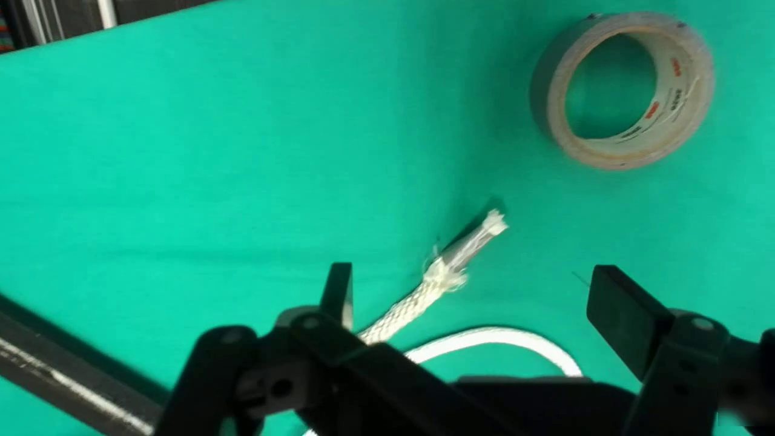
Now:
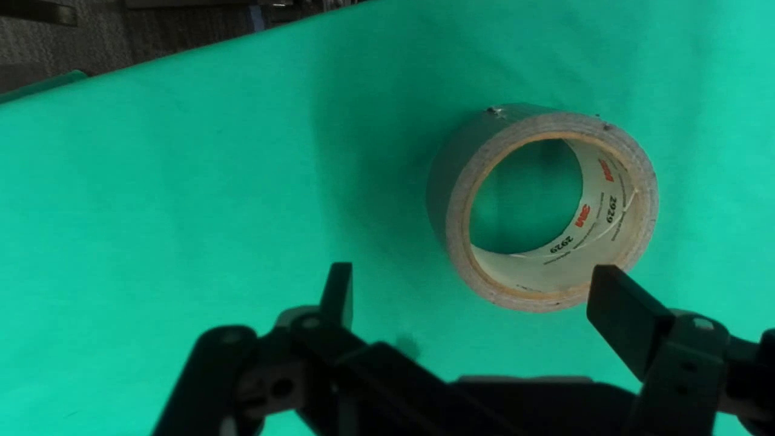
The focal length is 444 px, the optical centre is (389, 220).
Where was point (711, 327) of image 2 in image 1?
on the gripper
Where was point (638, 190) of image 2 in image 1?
[699, 78]
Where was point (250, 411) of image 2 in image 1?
on the gripper
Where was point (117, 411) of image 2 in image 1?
[285, 230]
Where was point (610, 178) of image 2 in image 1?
[678, 73]
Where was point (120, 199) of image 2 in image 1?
[310, 70]
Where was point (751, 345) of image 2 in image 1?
on the gripper
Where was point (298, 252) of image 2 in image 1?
[427, 122]
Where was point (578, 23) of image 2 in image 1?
out of view
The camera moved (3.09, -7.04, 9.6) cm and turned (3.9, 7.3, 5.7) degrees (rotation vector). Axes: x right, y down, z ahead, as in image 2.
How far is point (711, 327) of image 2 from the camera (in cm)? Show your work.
Match in image 1: it moves with the camera, so can't triangulate
Estimated depth: about 11.4 cm
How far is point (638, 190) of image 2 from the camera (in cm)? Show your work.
Match in image 1: (699, 78)
Lens distortion: small
Without the rotation = (699, 78) rotated by (-3.9, -7.3, -5.7) degrees = (604, 95)
Parallax in y = 95 - 190 = -95 px
Pixels from centre = 95 - 220 = -125 px
Depth = (focal length * move down - pixels from centre * move ahead) / parallax = (444 * (-7.04) - (-125) * 9.6) / (-95) = (-3125.76 - (-1200)) / (-95) = -1925.76 / (-95) = 20.3 cm
